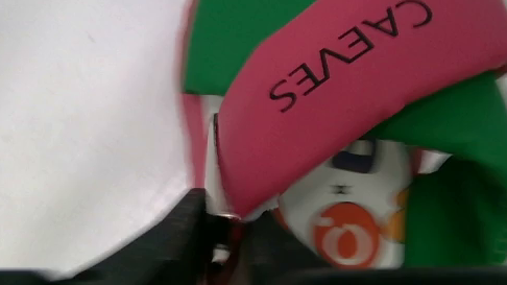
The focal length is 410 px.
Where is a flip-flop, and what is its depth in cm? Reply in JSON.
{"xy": [380, 65], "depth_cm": 10.0}
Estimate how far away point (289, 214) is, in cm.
13.1
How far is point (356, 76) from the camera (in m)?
0.102
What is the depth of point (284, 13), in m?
0.133
